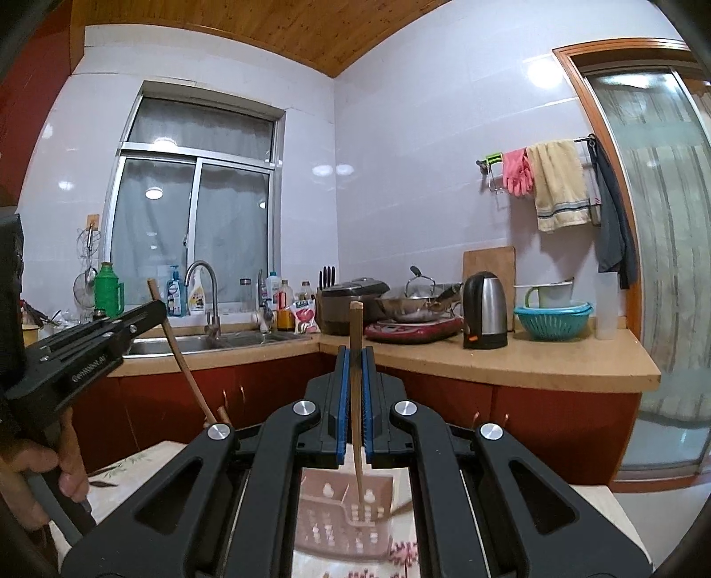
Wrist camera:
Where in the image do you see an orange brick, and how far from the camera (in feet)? There isn't an orange brick in this view.
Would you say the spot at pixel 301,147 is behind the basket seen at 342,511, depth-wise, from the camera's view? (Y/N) Y
